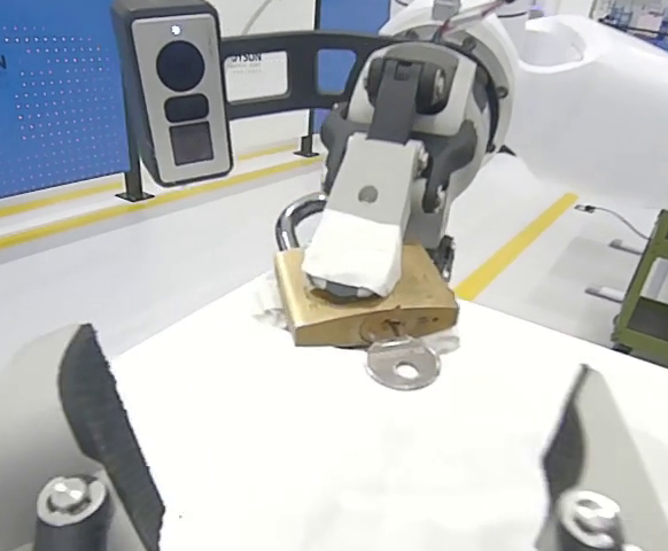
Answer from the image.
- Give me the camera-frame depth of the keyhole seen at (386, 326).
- About 14.2 centimeters
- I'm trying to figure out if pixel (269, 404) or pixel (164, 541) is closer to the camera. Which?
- Pixel (164, 541)
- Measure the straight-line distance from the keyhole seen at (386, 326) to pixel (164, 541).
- About 34.3 centimeters
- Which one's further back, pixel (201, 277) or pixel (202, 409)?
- Pixel (201, 277)
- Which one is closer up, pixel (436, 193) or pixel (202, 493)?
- Pixel (436, 193)
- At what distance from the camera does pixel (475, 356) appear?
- About 67.5 centimeters
